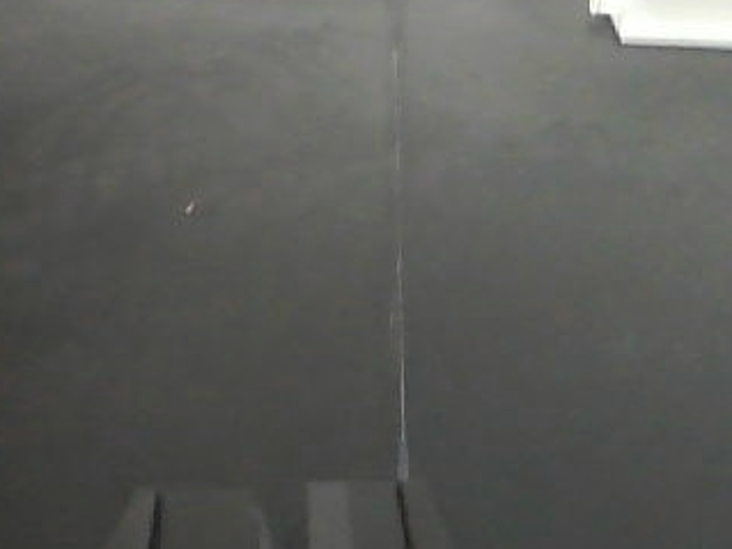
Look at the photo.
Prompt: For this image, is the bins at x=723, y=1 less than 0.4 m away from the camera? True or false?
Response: False.

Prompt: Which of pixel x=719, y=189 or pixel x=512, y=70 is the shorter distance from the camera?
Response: Pixel x=719, y=189.

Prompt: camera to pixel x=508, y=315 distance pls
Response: Approximately 0.436 m.

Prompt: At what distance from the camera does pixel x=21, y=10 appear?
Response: Approximately 0.696 m.

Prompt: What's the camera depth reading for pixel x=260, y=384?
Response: Approximately 0.387 m.

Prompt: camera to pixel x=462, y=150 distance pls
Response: Approximately 0.560 m.

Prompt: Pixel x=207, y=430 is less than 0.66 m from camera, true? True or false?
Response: True.

